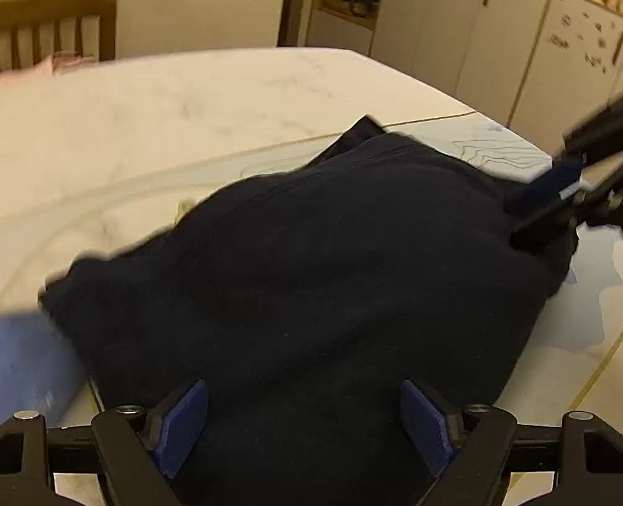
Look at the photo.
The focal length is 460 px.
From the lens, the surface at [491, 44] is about 2.018 m away.
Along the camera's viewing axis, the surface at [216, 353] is 0.145 m out.
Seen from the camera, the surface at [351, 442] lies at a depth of 0.134 m.
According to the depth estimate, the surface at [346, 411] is 0.139 m from the camera.
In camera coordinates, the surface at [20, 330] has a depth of 0.193 m.
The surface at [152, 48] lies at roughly 1.141 m from the camera.
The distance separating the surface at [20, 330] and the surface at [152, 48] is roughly 1.158 m.
